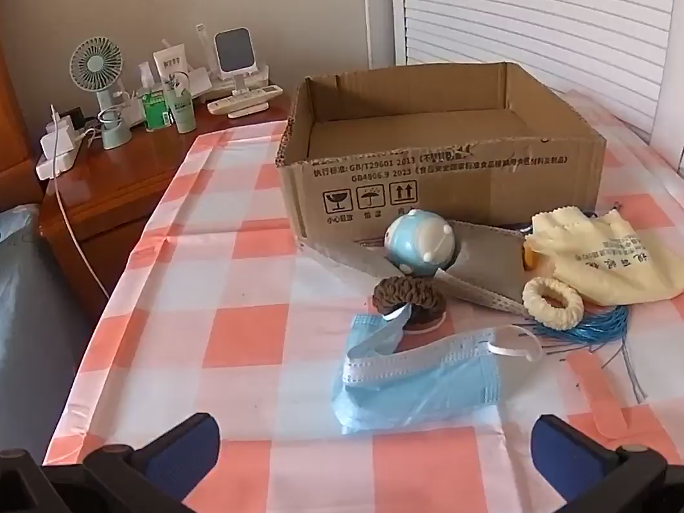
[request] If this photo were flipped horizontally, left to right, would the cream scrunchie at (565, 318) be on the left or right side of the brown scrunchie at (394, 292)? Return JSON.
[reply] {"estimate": "left"}
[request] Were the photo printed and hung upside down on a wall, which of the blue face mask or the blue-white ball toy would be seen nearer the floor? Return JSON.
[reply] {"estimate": "the blue-white ball toy"}
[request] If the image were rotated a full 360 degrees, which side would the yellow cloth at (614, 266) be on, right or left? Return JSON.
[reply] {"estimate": "right"}
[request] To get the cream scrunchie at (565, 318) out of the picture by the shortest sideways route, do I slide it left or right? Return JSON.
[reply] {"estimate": "right"}
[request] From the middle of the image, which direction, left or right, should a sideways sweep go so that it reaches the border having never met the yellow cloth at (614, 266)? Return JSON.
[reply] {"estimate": "left"}
